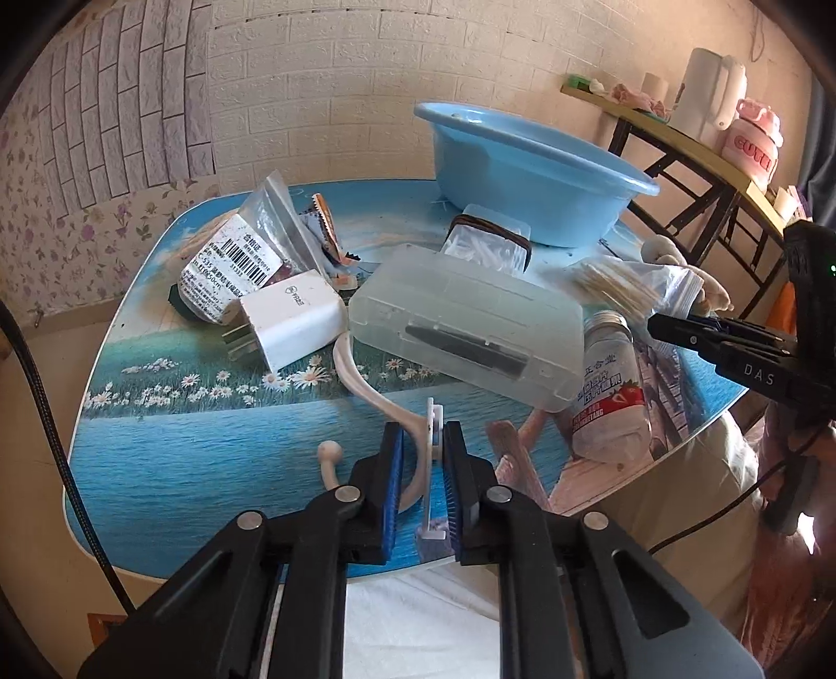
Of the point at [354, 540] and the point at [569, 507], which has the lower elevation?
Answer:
point at [569, 507]
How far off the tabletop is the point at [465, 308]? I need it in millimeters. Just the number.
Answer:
31
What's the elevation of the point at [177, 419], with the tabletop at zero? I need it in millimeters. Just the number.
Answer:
0
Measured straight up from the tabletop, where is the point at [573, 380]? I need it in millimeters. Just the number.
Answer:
27
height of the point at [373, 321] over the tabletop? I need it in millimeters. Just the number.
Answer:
20
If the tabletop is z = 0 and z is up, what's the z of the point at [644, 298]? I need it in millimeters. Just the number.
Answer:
20
